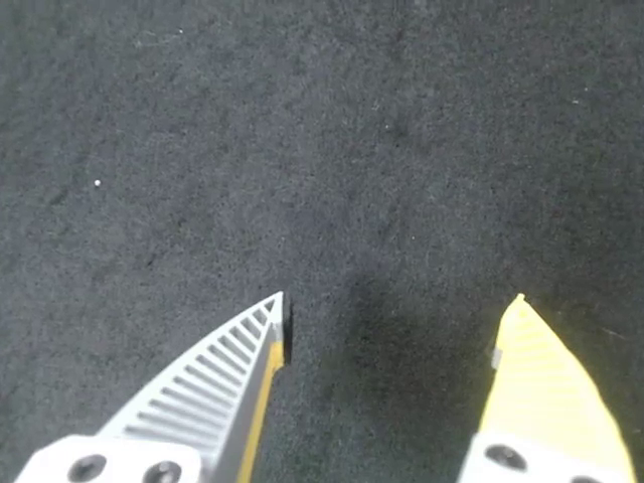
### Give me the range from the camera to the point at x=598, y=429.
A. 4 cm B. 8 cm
B. 8 cm

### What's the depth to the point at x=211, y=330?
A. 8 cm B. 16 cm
B. 16 cm

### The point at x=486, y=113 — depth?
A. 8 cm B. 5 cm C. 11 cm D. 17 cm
D. 17 cm

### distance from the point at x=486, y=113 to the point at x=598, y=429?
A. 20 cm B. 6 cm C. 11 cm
C. 11 cm

